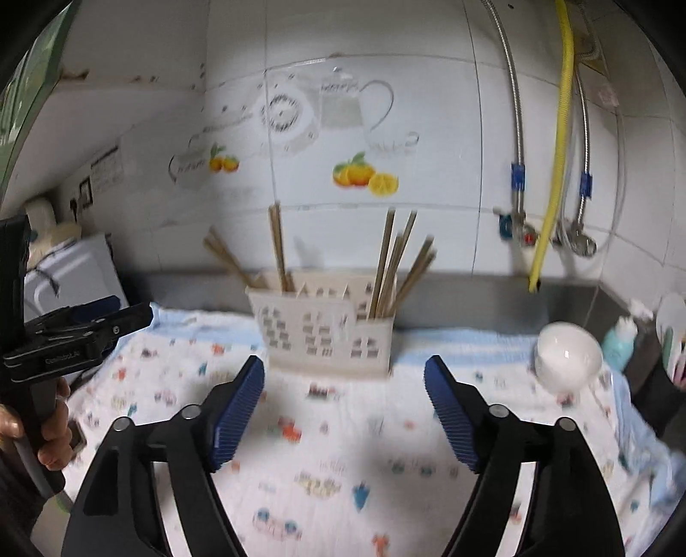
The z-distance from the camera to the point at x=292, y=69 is 300 mm.
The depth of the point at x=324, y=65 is 293 mm.
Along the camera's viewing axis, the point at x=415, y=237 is 408 mm out.
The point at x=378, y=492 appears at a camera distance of 220 mm.
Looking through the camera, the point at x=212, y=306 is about 508 mm away.
